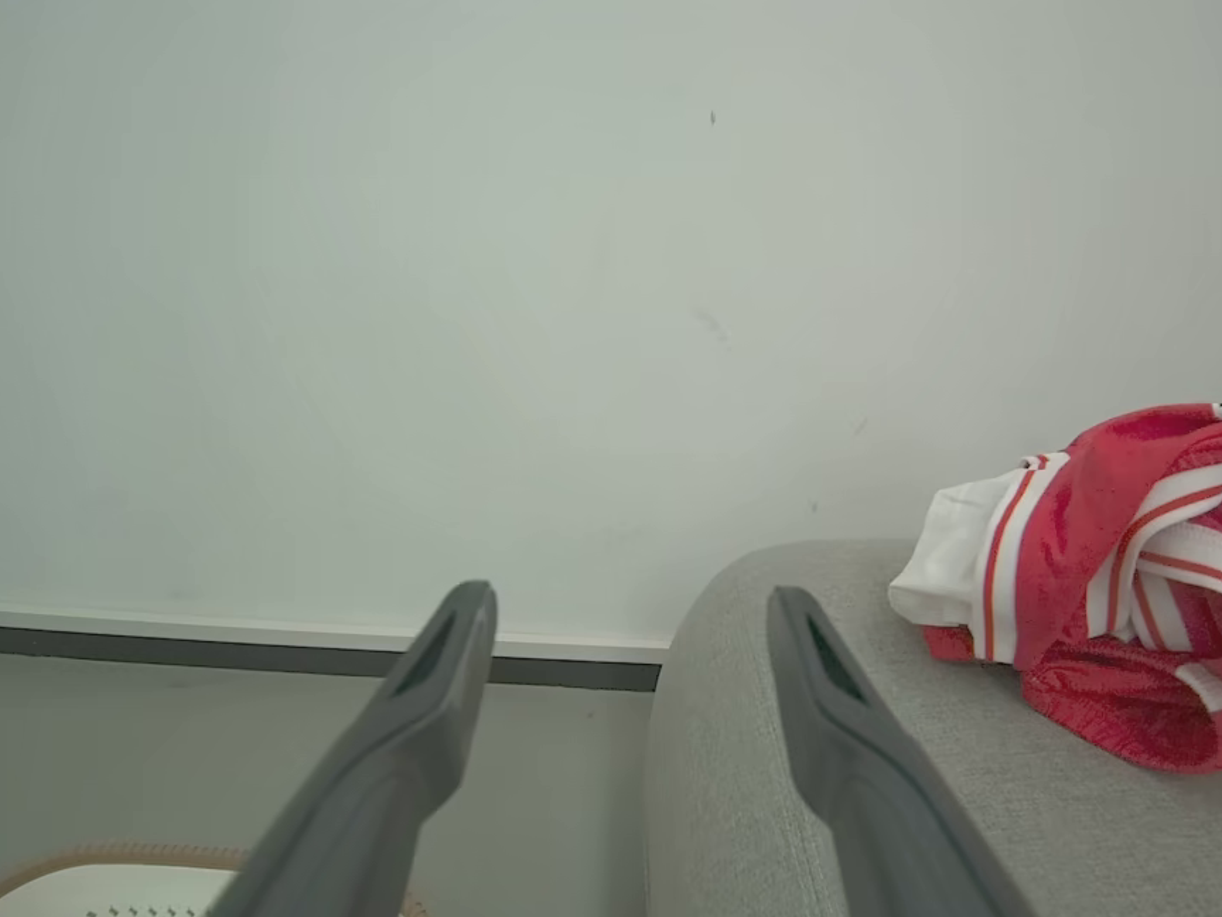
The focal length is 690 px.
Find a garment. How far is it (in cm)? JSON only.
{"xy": [1171, 566], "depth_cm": 24.4}
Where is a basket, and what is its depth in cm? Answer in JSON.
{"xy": [109, 896], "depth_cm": 44.5}
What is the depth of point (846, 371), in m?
0.654
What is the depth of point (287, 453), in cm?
68.9
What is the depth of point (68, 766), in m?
0.677
